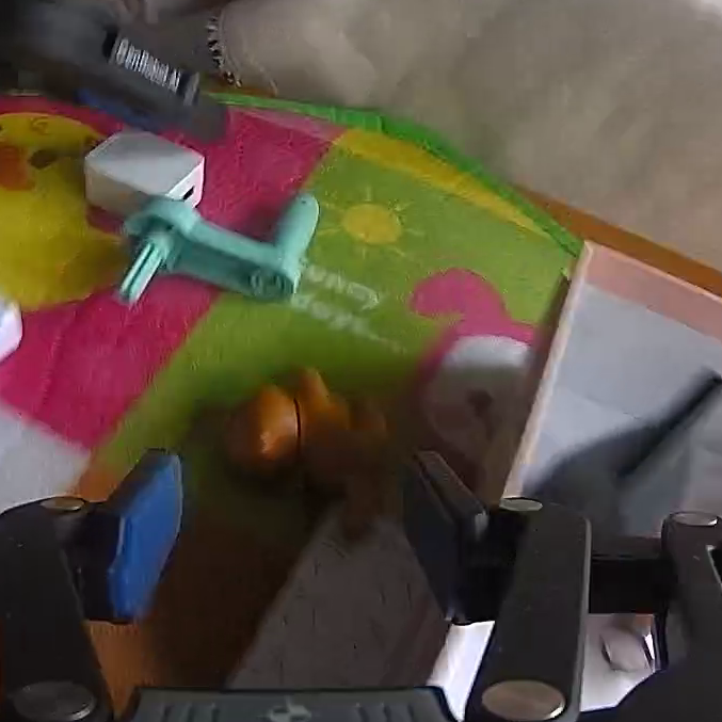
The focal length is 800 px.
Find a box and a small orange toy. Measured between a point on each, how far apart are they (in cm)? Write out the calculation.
Box: pixel (629, 336), depth ~ 25.5 cm
Small orange toy: pixel (304, 428), depth ~ 23.4 cm
Offset across the image ~ 11.5 cm
Depth offset = 25.5 - 23.4 = 2.1 cm
Distance = sqrt(offset across the image**2 + depth offset**2) = sqrt(11.5**2 + 2.1**2) = 11.7 cm
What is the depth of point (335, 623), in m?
0.209
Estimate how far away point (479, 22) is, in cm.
35.4
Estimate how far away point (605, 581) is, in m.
0.083
